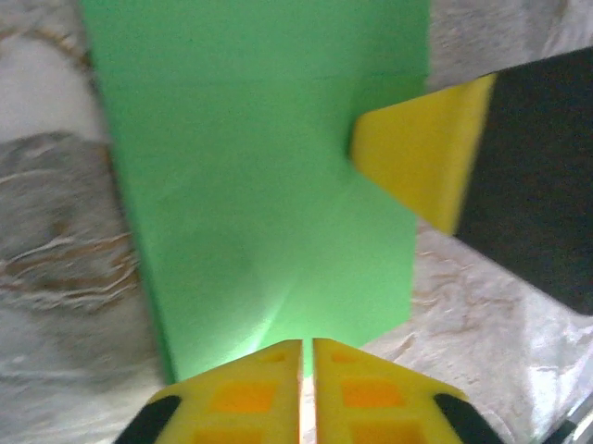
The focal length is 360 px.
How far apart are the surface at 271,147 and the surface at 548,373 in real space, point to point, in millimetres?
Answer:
336 millimetres
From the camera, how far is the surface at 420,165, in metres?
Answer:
0.086 metres
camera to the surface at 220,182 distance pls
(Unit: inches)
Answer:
3.5 inches
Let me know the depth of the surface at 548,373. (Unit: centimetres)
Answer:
30.4 centimetres
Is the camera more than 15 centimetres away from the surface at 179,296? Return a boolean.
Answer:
false
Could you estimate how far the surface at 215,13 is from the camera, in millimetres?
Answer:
77 millimetres
